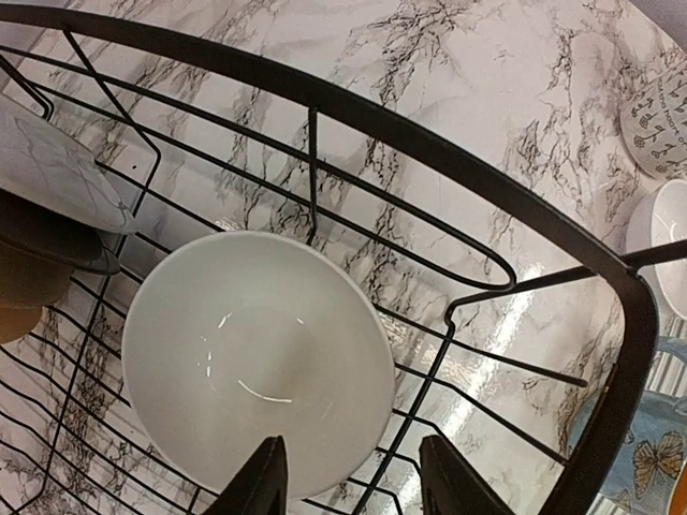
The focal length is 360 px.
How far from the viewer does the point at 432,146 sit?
0.084m

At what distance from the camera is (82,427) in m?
0.211

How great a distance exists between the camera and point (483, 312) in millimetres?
234

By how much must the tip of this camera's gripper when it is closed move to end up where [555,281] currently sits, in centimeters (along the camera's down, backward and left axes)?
(-4.7, -2.5, -7.4)

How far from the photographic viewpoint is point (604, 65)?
264 millimetres

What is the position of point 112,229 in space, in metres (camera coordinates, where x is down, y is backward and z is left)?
(-0.015, -0.132, 0.102)

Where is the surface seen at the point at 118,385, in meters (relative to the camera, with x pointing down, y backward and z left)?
(0.087, -0.217, 0.168)

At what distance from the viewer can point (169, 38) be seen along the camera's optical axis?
83 millimetres

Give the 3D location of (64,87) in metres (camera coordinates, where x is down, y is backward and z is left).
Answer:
(-0.165, -0.237, 0.265)

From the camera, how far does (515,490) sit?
0.222 meters

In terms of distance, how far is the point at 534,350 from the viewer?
23.3 cm

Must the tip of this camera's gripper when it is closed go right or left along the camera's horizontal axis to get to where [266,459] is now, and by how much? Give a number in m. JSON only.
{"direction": "left", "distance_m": 0.021}

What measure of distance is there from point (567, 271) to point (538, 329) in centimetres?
14.3

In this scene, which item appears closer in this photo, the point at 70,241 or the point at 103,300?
the point at 70,241

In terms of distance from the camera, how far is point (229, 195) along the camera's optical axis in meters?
0.234

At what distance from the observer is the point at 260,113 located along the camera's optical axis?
240 mm

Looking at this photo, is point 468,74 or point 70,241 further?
point 468,74

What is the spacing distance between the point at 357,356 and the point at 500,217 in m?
0.151

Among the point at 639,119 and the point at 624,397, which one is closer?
the point at 624,397

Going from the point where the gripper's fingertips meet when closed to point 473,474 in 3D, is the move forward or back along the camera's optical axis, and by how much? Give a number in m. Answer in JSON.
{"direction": "back", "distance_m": 0.025}

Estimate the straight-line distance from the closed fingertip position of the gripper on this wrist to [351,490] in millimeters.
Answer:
162

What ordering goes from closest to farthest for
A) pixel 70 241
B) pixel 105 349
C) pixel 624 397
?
pixel 624 397, pixel 70 241, pixel 105 349

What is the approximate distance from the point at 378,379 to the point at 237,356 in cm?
8.3

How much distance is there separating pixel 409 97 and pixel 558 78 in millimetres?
148

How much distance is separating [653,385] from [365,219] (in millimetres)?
296

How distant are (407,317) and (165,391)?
0.151 m

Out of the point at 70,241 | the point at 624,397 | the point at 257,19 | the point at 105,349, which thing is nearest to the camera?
the point at 624,397
